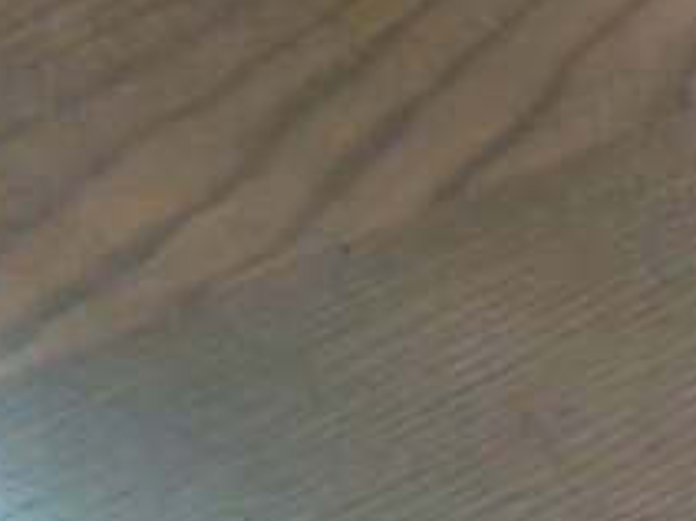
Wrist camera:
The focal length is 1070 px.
From where the camera is, is the spot at pixel x=156, y=8 the more distant one compared to the spot at pixel x=687, y=331?
(A) No
(B) Yes
A

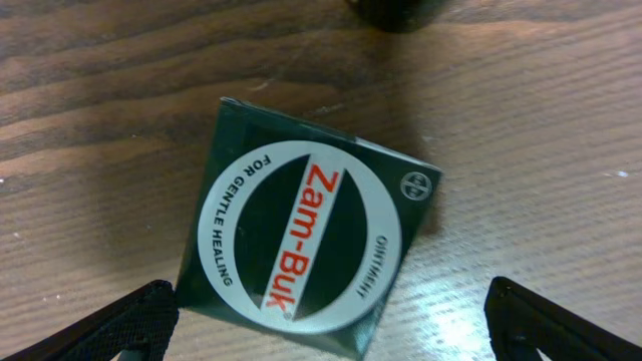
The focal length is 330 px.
From where the camera is, is the spot at pixel x=576, y=312 the more distant one compared to the spot at pixel x=506, y=339?
(A) Yes
(B) No
A

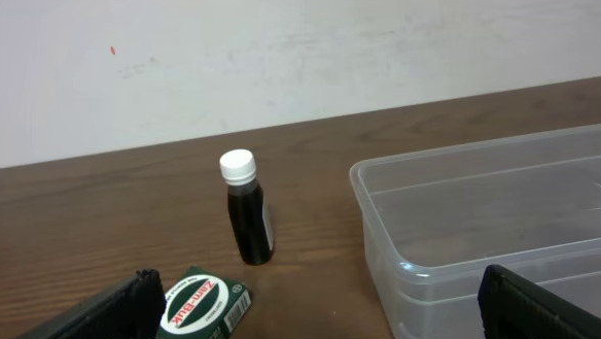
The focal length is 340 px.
From where the camera is, is the spot at pixel x=184, y=46 the more distant one compared to the spot at pixel x=14, y=218?
(A) Yes
(B) No
A

